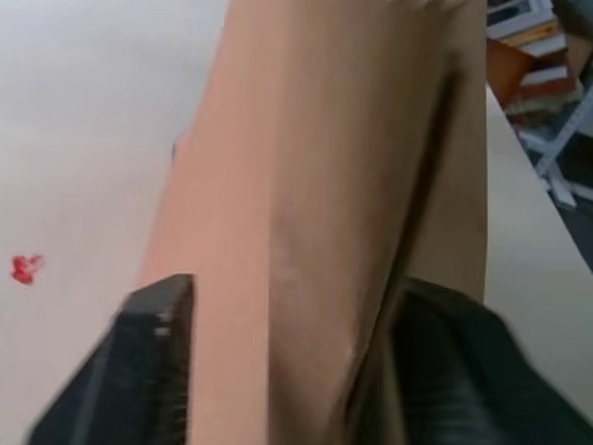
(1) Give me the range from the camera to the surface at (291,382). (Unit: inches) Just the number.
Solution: 3.2
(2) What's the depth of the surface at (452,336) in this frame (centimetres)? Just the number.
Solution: 7.3
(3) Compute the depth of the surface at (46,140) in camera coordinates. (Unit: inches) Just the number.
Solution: 9.5
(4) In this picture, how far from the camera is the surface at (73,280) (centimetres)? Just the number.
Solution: 19.4
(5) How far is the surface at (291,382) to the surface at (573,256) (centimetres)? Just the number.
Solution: 28.8
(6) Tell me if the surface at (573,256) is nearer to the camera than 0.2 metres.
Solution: No.
